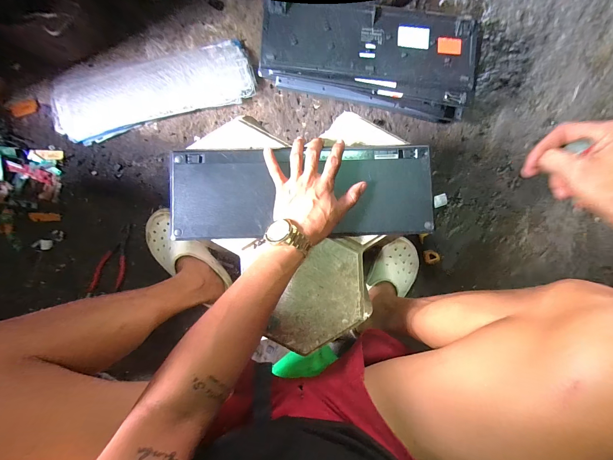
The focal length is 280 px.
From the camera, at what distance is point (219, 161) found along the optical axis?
433mm

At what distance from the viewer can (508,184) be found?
718 millimetres

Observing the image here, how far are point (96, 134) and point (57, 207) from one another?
0.680 feet

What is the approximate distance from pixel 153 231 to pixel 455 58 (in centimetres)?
76.1

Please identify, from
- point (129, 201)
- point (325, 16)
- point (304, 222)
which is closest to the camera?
point (304, 222)

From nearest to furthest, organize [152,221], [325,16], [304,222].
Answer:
[304,222] < [325,16] < [152,221]

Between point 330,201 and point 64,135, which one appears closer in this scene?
point 330,201

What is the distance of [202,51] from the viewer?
0.673 metres

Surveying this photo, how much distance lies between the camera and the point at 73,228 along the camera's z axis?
0.682 metres

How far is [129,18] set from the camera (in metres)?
0.649

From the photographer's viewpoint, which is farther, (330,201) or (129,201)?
(129,201)

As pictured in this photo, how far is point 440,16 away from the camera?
586 millimetres

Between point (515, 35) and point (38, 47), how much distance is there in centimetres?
115.9

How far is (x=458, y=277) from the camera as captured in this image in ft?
2.337

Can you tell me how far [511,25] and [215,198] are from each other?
903 mm

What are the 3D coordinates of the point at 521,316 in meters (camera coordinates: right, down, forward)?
(0.209, 0.084, 0.269)

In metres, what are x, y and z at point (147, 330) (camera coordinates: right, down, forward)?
(-0.257, 0.162, 0.448)

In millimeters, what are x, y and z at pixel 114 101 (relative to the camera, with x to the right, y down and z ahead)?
(-456, -304, 658)

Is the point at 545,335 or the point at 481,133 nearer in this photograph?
the point at 545,335

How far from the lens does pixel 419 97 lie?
0.617 metres

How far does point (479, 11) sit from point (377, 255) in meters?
0.712

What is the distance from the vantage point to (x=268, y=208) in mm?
436

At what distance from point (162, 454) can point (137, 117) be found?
2.294 feet
